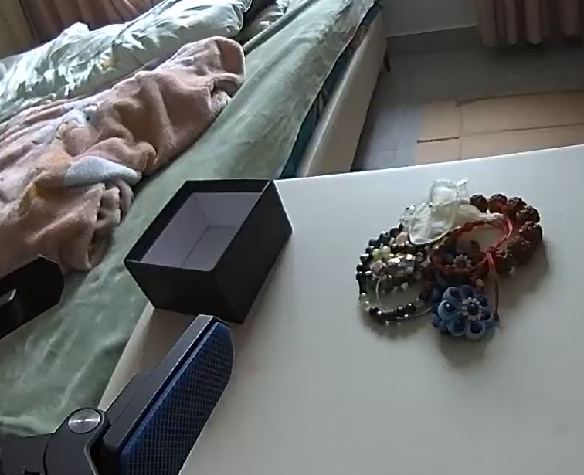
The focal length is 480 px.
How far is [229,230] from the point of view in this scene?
1.588 ft

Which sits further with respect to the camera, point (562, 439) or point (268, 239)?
point (268, 239)

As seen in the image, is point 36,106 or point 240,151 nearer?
point 240,151

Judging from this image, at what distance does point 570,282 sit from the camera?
0.966 ft

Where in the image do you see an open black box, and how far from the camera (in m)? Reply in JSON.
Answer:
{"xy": [208, 247], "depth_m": 0.476}

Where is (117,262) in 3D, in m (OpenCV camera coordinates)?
(-0.199, 0.032, 0.510)

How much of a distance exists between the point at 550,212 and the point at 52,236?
0.522 meters

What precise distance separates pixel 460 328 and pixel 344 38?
1034mm

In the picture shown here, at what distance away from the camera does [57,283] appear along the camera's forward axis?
16.4cm

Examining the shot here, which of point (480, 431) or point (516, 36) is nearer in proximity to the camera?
point (480, 431)

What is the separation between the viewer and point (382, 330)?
33.4 centimetres

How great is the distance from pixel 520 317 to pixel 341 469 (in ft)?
0.514

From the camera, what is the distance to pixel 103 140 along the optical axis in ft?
2.162

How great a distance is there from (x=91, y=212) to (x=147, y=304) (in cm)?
16.5

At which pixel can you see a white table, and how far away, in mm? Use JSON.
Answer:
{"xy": [423, 431], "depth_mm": 264}

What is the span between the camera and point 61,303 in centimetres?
49.6

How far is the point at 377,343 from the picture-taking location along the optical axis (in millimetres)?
328

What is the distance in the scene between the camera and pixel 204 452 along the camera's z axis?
0.999 ft

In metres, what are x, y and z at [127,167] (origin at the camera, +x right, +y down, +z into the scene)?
(-0.226, -0.086, 0.614)
